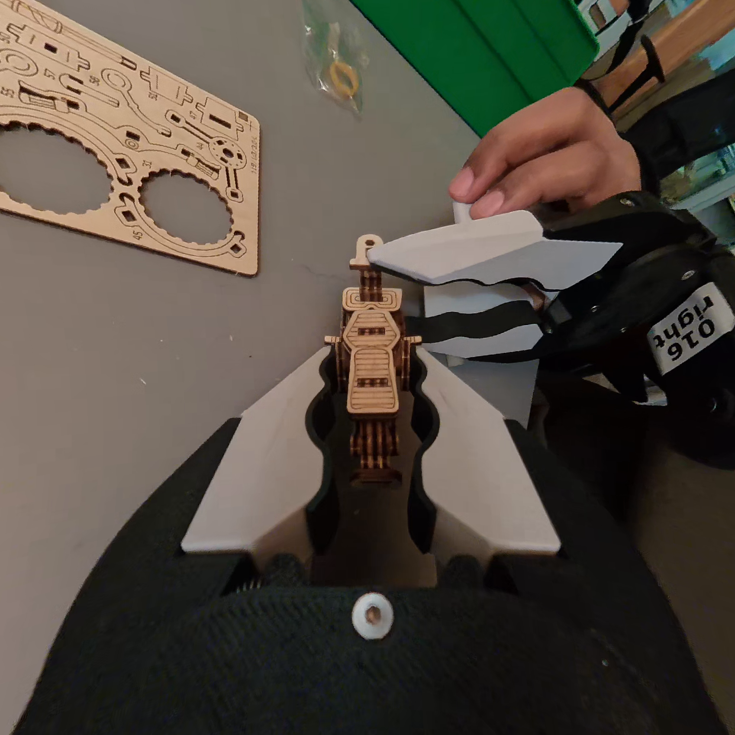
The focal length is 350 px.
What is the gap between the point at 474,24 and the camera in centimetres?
26.7

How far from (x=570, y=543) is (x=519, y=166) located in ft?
0.529

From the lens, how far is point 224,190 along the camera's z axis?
159 mm

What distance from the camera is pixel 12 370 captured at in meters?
0.103

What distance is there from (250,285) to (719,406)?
0.679 feet

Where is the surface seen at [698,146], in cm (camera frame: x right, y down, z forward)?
(145.3, -96.3, 150.8)

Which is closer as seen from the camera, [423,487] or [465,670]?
[465,670]

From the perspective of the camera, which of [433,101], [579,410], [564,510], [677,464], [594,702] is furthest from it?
[433,101]

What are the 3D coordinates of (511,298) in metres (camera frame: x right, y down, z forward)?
(0.077, -0.036, 0.183)

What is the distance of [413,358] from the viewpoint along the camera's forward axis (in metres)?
0.122

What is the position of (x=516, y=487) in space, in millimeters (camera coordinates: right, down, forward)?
(32, 26, 72)

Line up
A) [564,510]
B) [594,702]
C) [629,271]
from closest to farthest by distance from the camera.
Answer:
[594,702], [564,510], [629,271]

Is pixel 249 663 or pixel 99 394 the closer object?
pixel 249 663

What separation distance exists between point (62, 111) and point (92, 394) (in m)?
0.103

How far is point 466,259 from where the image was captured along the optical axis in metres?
0.131

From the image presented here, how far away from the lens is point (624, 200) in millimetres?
134

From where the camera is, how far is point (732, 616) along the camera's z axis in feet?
0.457

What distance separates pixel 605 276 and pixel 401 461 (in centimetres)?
13.0

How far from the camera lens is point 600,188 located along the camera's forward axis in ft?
0.535

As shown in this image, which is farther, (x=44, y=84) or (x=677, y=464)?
(x=677, y=464)

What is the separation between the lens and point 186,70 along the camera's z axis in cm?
16.9

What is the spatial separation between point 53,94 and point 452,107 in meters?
0.306

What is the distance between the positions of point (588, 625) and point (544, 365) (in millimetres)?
321
